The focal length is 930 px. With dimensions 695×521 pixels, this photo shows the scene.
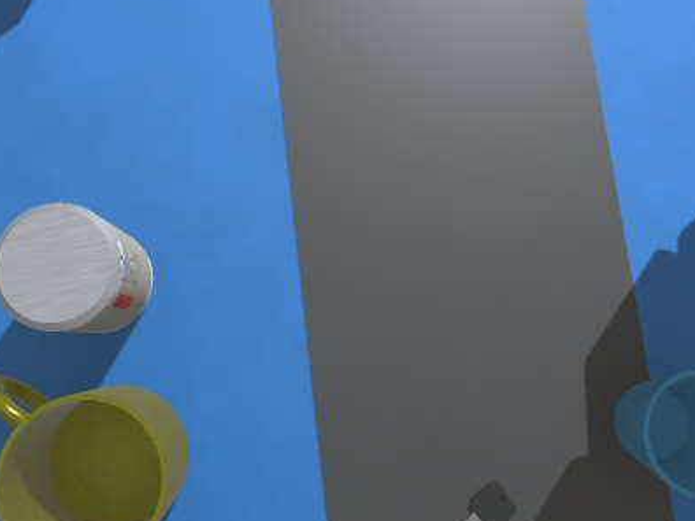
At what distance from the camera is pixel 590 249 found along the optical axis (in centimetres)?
61.7

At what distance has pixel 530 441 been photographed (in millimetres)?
604

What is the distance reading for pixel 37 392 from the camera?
0.564m

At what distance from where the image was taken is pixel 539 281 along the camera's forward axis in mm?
613

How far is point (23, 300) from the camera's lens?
1.554 ft
